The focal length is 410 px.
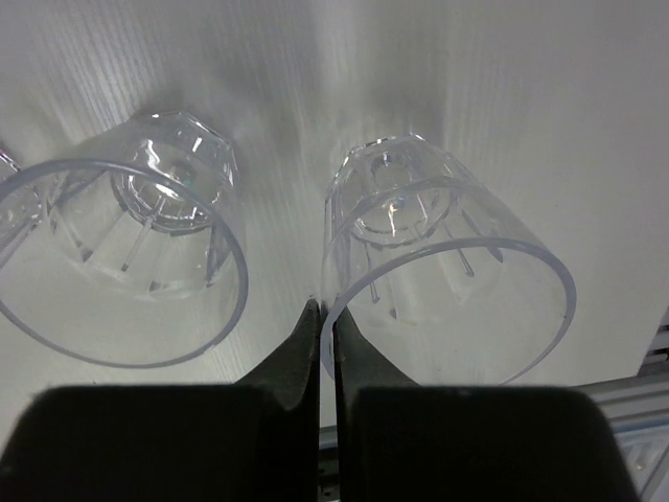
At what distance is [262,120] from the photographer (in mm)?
196

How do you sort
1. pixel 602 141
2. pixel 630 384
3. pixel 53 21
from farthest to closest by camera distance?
pixel 630 384, pixel 602 141, pixel 53 21

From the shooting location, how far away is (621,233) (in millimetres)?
259

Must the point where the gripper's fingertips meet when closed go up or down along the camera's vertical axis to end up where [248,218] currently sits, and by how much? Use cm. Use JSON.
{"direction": "up", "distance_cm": 3.9}

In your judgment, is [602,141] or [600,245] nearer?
[602,141]

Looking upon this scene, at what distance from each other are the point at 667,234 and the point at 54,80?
1.174 feet

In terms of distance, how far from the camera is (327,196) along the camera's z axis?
0.727 feet

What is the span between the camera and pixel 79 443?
0.103ft

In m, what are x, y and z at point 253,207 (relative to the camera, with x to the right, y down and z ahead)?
(-0.043, -0.024, 0.221)

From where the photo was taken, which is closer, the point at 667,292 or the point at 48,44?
the point at 48,44

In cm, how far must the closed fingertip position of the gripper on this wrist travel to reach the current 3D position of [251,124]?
10.2

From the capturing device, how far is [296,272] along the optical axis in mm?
247

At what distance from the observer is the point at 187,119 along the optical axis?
191 mm

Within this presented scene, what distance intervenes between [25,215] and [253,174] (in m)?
0.110

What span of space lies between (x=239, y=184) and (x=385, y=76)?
89mm

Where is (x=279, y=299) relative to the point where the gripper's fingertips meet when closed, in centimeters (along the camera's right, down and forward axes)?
(-3.1, 0.9, 10.8)

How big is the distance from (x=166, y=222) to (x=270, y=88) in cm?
9.0

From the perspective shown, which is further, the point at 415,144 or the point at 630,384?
the point at 630,384

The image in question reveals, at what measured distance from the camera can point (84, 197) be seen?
20.2 cm

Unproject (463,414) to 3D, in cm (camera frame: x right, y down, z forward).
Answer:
(1.1, 1.3, 3.3)

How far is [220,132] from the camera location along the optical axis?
0.197 meters

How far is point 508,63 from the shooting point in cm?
19.4

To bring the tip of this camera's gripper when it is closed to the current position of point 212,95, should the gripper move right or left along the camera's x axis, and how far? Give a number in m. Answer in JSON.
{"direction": "left", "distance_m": 0.053}

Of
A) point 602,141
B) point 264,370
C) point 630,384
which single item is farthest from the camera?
point 630,384

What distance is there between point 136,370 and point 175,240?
11.4cm

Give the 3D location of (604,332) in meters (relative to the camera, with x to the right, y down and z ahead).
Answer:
(0.210, 0.062, 0.311)
